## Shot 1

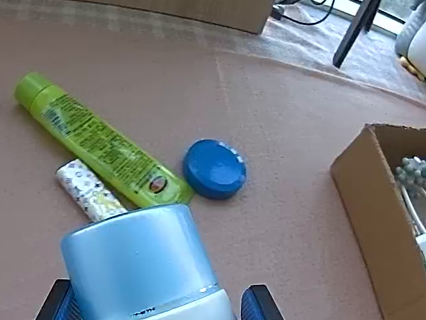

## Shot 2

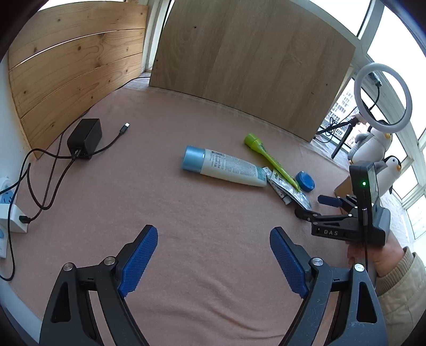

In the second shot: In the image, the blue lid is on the right.
